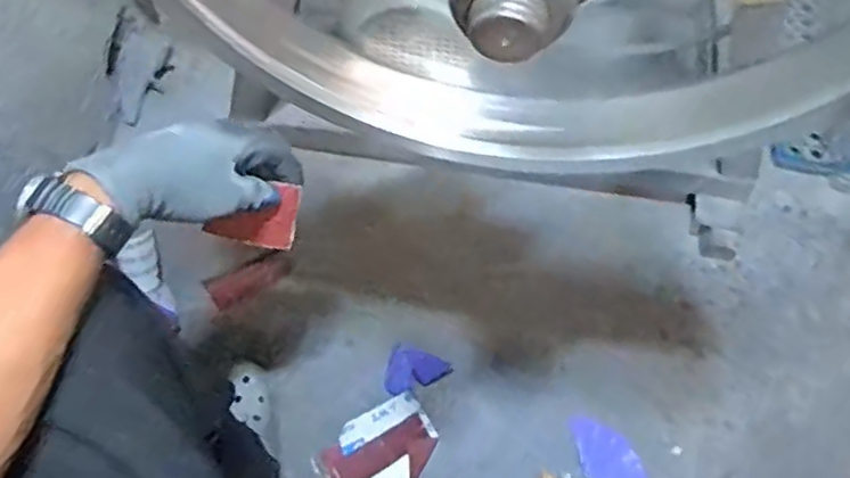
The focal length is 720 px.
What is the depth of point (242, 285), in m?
0.940
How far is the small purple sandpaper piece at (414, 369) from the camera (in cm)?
91.9
